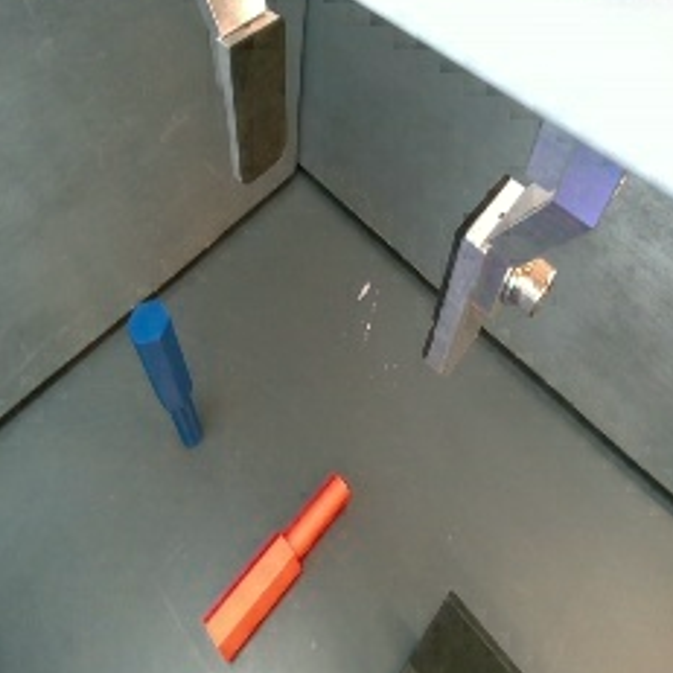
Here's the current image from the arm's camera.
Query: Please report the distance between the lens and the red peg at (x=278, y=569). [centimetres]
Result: 25.8 centimetres
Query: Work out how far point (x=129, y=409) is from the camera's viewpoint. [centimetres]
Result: 32.2 centimetres
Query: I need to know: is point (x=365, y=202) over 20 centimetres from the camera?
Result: Yes
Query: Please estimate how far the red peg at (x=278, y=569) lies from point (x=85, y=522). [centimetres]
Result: 13.1 centimetres
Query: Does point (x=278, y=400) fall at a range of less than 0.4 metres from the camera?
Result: Yes
